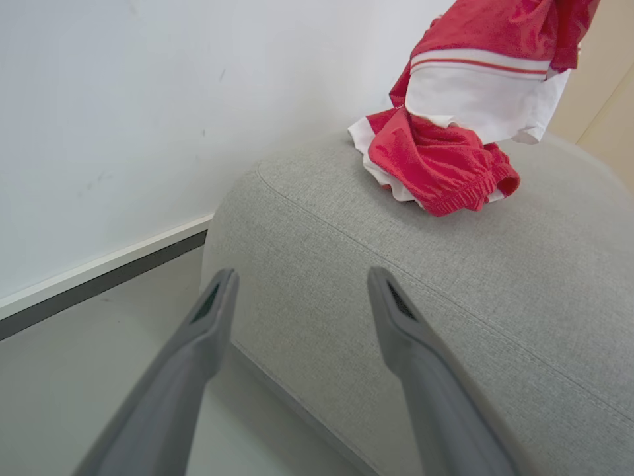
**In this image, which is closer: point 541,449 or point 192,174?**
point 541,449

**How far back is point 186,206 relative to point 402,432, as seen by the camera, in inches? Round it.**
~12 inches

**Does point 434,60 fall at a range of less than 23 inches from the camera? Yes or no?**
yes

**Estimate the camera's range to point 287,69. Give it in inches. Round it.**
~25 inches

